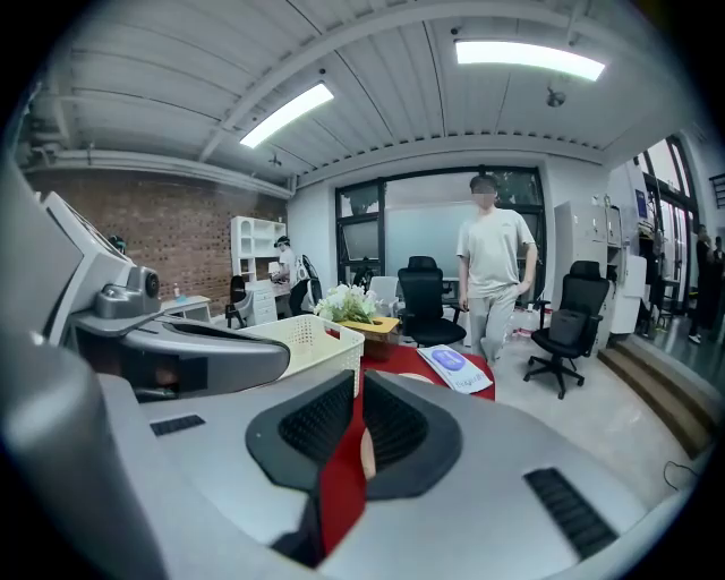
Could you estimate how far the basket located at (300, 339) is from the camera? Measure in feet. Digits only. 1.6
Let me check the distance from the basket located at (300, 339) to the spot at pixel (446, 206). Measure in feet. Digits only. 9.2
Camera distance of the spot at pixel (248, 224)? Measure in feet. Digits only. 7.9
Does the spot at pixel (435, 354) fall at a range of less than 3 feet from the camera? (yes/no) Yes
